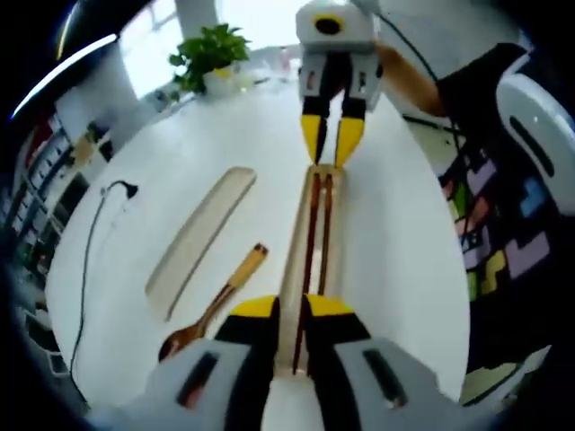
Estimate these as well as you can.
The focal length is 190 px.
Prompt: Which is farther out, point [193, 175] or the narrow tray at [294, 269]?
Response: Farther: point [193, 175]

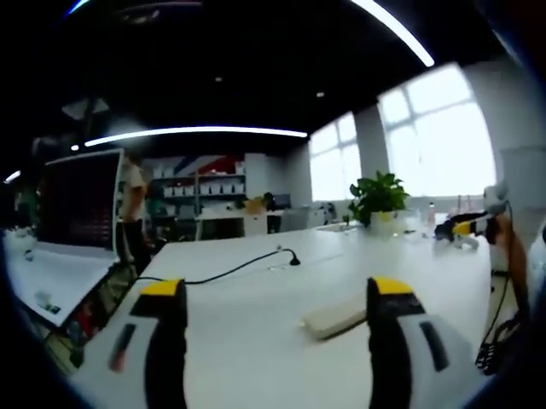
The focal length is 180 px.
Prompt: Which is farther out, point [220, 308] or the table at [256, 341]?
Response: Farther: point [220, 308]

